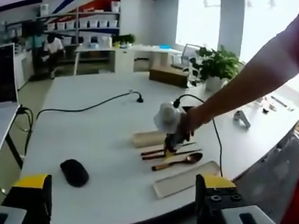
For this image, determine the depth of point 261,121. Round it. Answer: 0.81 m
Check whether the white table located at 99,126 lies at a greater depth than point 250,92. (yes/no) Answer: yes
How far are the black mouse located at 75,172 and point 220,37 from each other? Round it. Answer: 3.33 m
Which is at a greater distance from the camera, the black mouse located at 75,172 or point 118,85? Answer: point 118,85
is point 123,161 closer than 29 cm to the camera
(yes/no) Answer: no
